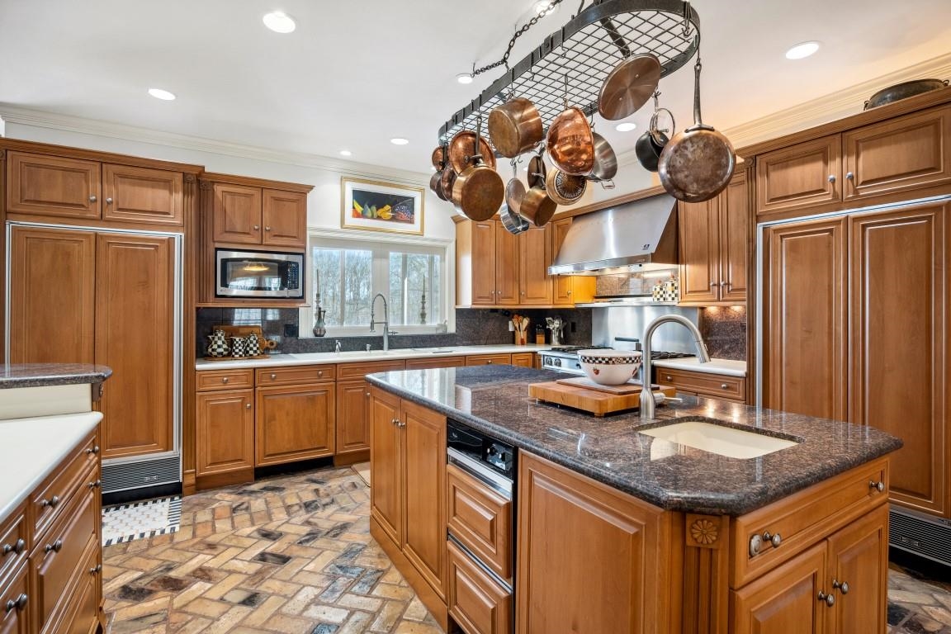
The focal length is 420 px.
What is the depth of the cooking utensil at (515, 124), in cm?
179.0
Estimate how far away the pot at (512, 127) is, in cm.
179.0
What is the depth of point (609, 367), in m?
1.807
